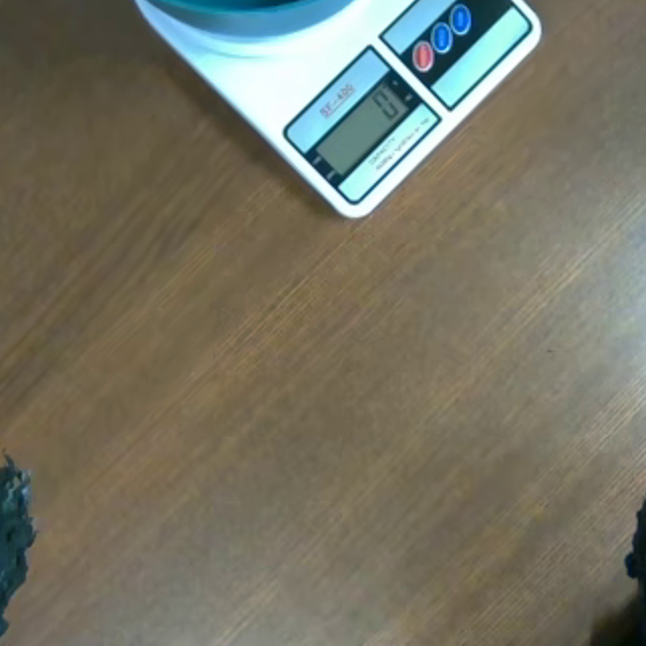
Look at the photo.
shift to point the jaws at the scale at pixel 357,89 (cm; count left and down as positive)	-0.7, -1.2
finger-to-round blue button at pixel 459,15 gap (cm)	31.9
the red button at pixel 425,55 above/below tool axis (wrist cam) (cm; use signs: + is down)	-2.8
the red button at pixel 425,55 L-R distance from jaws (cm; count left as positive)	-4.4
